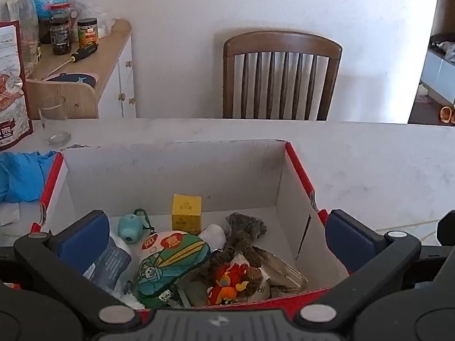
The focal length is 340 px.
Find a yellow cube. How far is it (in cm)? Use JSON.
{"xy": [186, 213], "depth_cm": 35.2}
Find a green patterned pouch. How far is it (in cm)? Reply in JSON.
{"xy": [171, 259], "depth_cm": 31.1}
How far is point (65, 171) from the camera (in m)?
0.375
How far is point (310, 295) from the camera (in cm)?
22.9
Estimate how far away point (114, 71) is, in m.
0.880
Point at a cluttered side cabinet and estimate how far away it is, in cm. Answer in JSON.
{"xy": [93, 64], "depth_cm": 85.3}
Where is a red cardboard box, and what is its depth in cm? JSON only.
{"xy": [176, 165], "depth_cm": 41.1}
